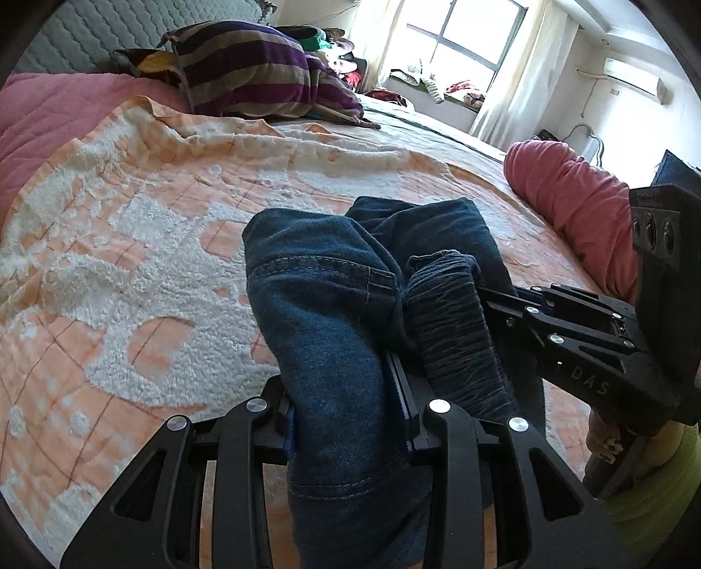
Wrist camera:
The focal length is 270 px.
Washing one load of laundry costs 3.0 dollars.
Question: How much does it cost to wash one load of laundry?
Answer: 3.0 dollars

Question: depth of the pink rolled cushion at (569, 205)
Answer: From the lens, the pink rolled cushion at (569, 205) is about 51.9 cm away.

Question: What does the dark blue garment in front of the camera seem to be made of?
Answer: It seems to be made of denim.

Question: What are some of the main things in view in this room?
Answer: Bed, jeans, pillow, curtains, window, air conditioner, grippers

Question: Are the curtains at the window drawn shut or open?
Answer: The curtains are open, leaving the window uncovered.

